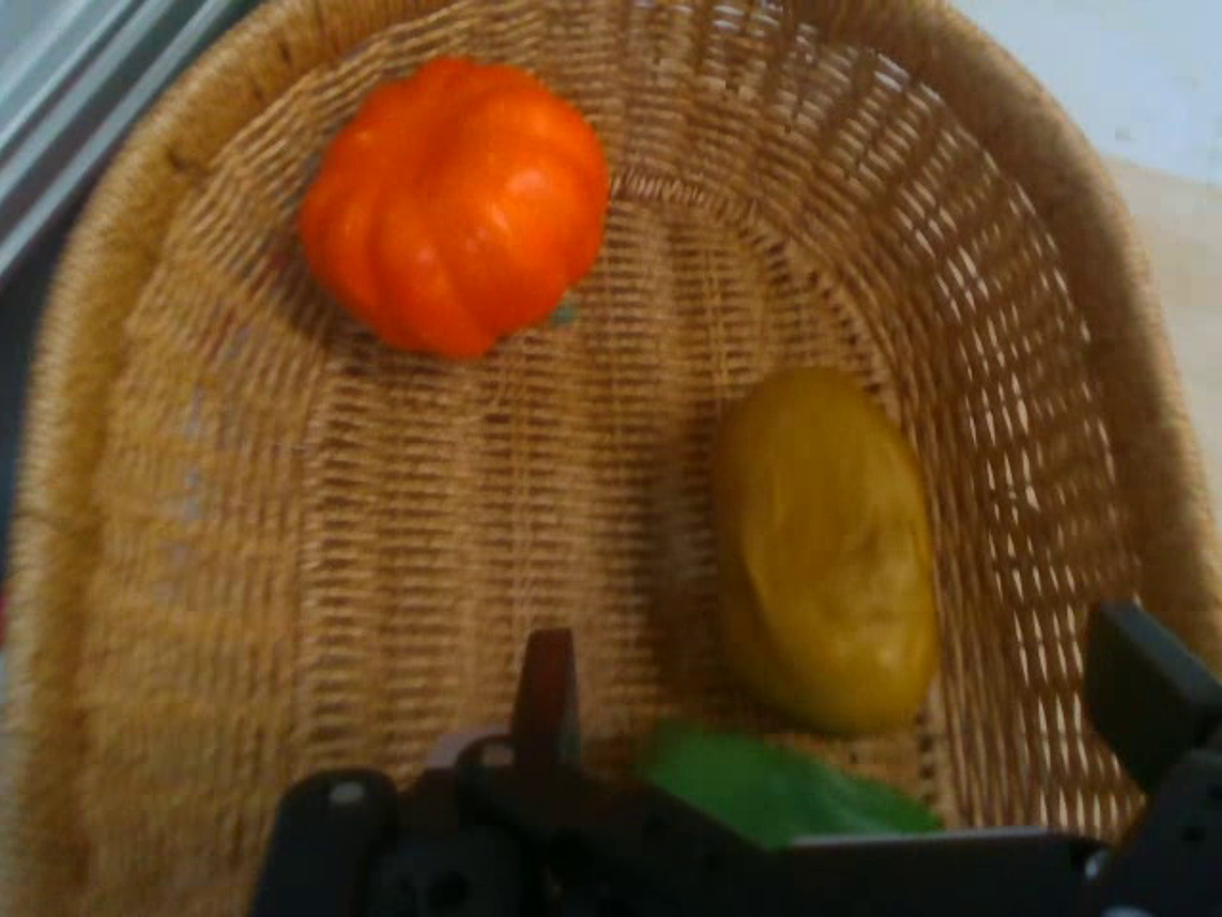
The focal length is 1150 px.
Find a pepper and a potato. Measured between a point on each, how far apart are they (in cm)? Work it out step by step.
Pepper: at (772, 788), depth ≈ 24.5 cm
Potato: at (825, 553), depth ≈ 26.8 cm
Difference in the image plane ≈ 5.0 cm
Depth difference = 26.8 − 24.5 = 2.3 cm
Total distance = √(difference in the image plane² + depth difference²) = √(5.0² + 2.3²) = 5.5 cm
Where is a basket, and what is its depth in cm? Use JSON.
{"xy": [210, 629], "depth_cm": 29.4}
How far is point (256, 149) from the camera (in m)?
0.309
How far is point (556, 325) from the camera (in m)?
0.343
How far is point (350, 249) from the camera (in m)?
0.288
